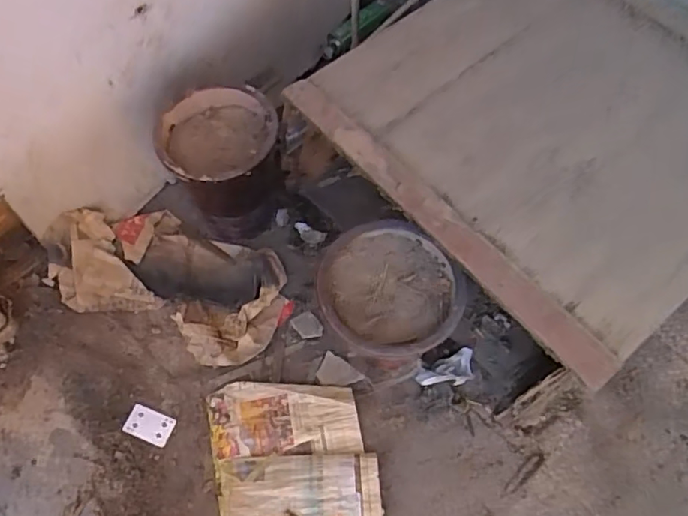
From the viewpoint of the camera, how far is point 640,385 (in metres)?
1.26

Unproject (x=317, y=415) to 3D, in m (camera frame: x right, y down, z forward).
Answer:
(-0.055, 0.323, 1.181)

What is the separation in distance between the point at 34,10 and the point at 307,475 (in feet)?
3.45

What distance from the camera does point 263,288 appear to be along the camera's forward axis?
1.26m

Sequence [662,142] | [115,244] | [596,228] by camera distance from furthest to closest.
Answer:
[115,244] → [662,142] → [596,228]

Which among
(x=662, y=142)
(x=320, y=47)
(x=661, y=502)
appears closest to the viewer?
(x=662, y=142)

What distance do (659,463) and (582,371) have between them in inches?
21.46

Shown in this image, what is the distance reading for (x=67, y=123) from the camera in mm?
1175

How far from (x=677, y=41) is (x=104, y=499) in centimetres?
142.8

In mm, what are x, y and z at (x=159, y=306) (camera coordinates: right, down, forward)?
(-423, 111, 1296)

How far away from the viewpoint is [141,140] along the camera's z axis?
1.32 meters

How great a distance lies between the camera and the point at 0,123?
1.07 metres

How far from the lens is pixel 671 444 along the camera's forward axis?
1.21m

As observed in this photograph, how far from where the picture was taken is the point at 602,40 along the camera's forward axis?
45.14 inches

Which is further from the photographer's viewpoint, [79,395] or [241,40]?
[241,40]

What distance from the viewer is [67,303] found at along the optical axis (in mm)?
1294

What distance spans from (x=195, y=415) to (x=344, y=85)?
731mm

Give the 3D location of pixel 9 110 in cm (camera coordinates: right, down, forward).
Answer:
(-65.3, -28.7, 109.3)

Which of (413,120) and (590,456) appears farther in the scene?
(590,456)

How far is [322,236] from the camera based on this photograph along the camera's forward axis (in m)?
1.38

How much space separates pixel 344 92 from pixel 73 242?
709 millimetres

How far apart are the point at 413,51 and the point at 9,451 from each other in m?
1.14

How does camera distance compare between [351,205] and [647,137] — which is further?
[351,205]
